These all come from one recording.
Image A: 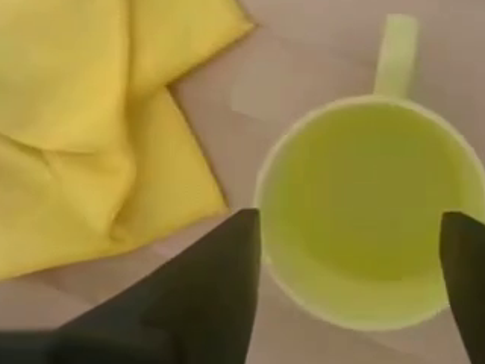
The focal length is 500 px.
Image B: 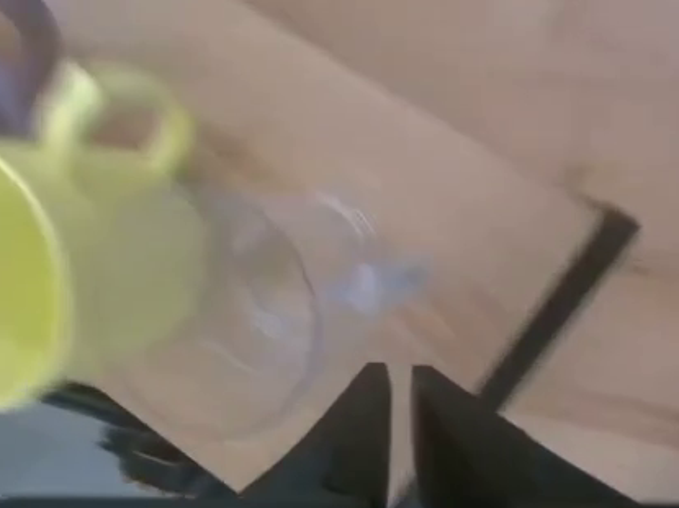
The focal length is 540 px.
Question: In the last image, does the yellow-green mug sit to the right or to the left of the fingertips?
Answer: left

